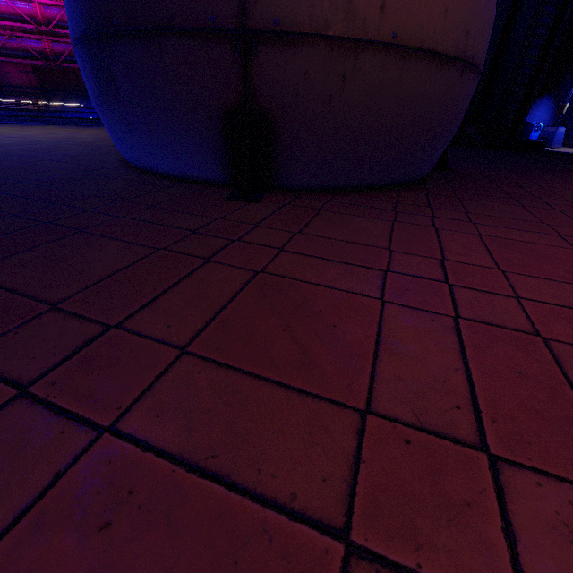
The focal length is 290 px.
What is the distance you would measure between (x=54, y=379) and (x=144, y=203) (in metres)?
2.64

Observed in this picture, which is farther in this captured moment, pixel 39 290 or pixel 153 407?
pixel 39 290

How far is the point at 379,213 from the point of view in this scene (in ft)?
11.6

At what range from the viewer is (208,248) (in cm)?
242

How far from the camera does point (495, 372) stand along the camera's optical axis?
1.39m

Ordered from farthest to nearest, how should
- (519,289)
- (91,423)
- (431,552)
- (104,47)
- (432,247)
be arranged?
(104,47)
(432,247)
(519,289)
(91,423)
(431,552)

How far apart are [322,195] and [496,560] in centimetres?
395

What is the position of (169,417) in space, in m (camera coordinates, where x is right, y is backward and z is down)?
(-0.45, -1.10, 0.50)

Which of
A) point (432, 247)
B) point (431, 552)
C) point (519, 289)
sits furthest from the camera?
point (432, 247)

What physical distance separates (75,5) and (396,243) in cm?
522

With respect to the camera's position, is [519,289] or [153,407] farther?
[519,289]

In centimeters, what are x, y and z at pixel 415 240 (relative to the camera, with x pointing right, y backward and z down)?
(128, -283, -46)

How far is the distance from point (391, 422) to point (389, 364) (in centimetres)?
32

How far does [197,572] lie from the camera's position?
740mm

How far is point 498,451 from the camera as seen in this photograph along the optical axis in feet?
3.46

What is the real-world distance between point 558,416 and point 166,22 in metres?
4.70

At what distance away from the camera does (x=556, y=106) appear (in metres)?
16.5

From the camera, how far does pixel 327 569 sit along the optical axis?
0.76 meters

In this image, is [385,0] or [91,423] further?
[385,0]

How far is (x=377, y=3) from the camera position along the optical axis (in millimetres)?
3072

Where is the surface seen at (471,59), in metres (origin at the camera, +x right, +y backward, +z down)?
(2.63, -4.08, -3.23)

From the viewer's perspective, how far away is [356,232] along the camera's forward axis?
2.94 metres

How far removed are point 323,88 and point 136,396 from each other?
372 centimetres
